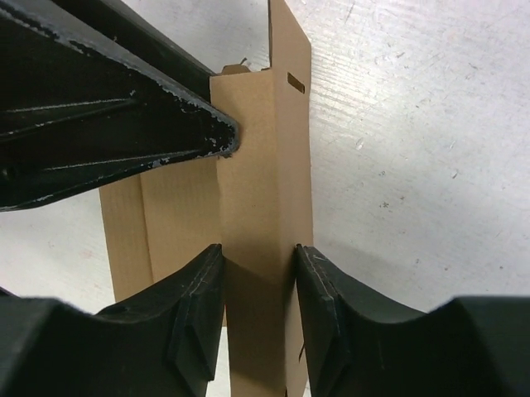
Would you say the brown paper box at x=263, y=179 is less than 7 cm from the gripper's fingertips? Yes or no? yes
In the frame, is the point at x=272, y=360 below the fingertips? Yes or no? yes
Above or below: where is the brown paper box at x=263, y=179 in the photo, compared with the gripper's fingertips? above
